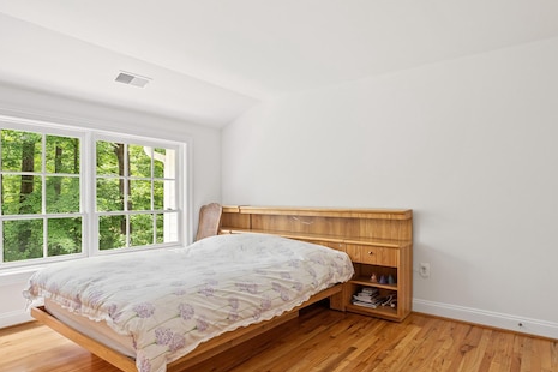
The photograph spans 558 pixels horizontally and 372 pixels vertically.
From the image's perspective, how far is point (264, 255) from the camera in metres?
3.22

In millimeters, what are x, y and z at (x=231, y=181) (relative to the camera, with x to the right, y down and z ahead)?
(-647, -55, 4995)

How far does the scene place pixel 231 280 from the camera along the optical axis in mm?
2385

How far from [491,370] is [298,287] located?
1386 mm

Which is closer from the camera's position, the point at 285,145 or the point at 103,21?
the point at 103,21

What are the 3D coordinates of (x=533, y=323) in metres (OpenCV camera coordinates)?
(2.03, 1.09, 2.73)

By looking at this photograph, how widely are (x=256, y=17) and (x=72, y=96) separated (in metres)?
2.09

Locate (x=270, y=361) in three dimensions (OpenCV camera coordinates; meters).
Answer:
(-0.05, 1.20, 2.44)

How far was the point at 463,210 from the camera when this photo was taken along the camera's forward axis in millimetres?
3083

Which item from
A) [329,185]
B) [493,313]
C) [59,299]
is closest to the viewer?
[59,299]

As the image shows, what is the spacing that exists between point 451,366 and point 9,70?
4.01m

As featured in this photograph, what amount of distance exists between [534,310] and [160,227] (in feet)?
13.1

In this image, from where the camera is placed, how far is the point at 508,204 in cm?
287

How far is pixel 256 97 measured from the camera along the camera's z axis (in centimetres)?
454

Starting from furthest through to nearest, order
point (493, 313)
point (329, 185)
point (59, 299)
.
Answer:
point (329, 185) > point (493, 313) > point (59, 299)

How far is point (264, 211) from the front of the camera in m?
4.22

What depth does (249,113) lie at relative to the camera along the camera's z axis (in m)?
4.79

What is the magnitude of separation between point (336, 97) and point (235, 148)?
5.42ft

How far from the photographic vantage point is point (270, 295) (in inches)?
98.4

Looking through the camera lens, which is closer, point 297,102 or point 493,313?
point 493,313

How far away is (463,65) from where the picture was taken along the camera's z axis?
10.2ft

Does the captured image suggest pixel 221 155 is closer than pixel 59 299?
No

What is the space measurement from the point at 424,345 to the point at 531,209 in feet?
4.52
